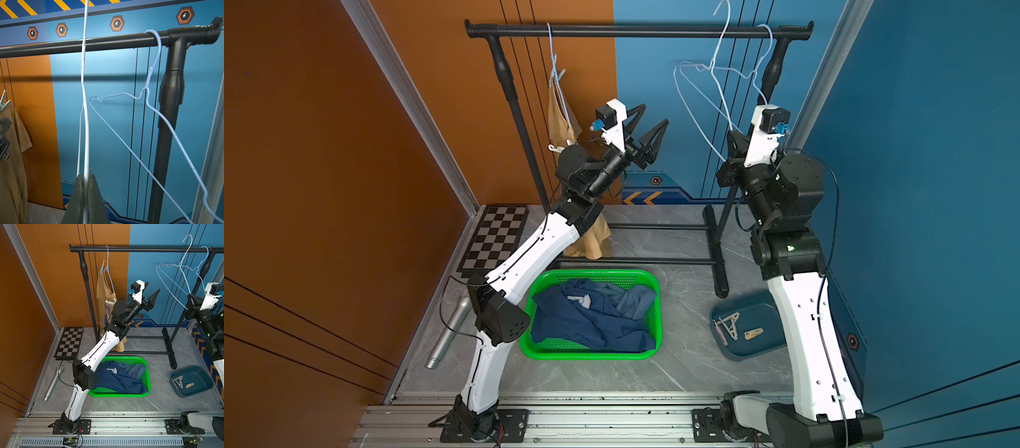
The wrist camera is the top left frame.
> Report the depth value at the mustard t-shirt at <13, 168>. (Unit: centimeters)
42.4 cm
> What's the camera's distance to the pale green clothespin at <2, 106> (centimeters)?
38.0 cm
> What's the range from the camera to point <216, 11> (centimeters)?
42.3 cm
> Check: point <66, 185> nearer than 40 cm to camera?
No
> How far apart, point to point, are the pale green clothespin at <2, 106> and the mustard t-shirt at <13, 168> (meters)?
0.230 m
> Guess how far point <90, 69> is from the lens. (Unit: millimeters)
465 mm
